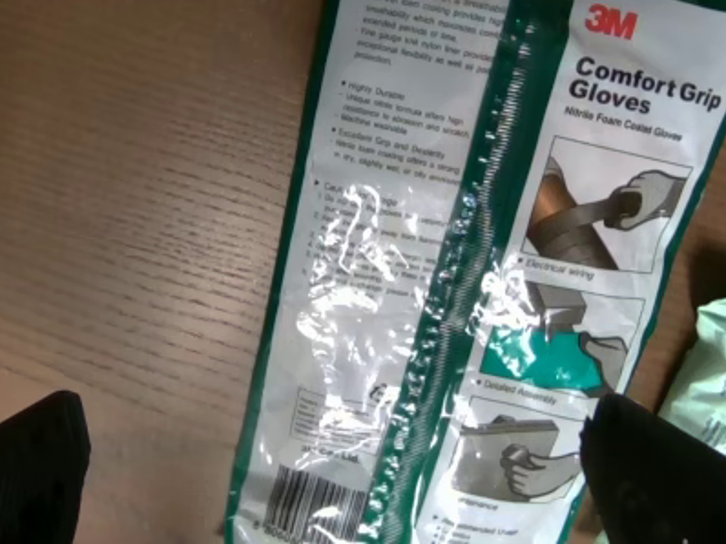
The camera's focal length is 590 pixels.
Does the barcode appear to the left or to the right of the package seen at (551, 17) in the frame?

Left.

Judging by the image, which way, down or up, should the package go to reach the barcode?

Down.

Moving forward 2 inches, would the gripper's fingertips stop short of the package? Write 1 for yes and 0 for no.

1

